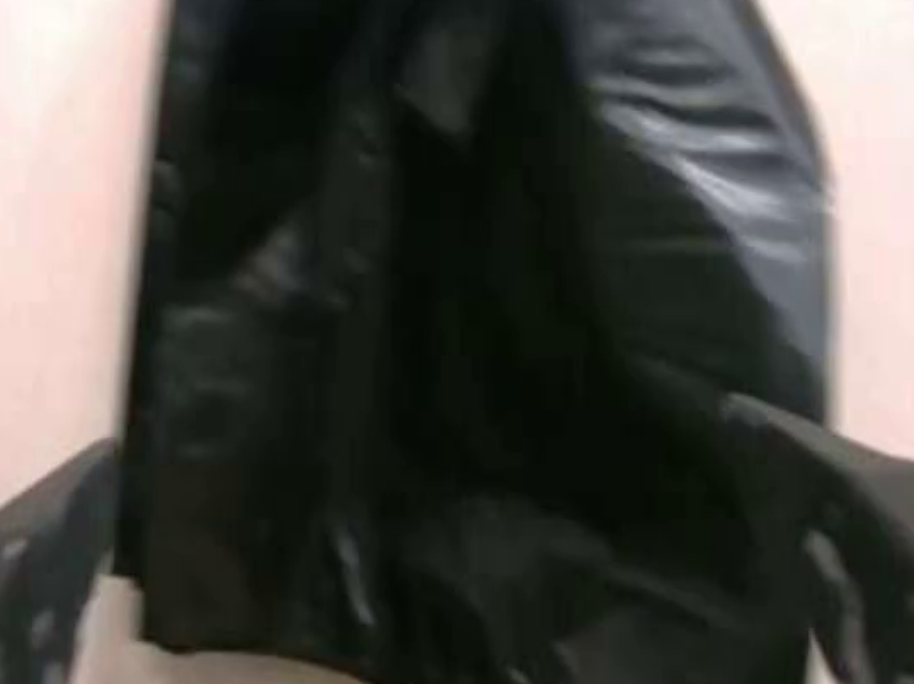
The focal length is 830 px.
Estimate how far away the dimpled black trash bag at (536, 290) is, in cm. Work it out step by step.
Physical size ≈ 29.8 cm
Opposite edges: (143, 261), (826, 313)
Size in pixels = √((826 - 143)² + (313 - 261)²) = 685 px
Distance from the camera = focal length · physical size / size in pixels = 830 · 29.8 / 685 = 36.1 cm
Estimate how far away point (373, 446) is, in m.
0.403
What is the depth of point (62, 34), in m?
0.482
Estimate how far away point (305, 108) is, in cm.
38.0
